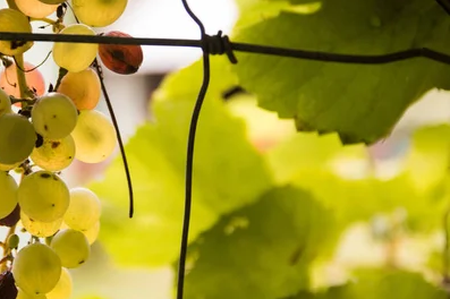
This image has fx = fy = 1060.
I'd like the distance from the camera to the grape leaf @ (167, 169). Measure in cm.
Estimated at 40.9 cm.
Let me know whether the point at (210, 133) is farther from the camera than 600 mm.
No.
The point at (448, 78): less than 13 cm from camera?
No.
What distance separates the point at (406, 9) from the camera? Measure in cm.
Its depth is about 31.4 cm.
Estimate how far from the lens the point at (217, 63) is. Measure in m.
Somewhere near 0.364 m.
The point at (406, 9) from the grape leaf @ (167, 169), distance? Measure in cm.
The distance is about 12.8 cm.
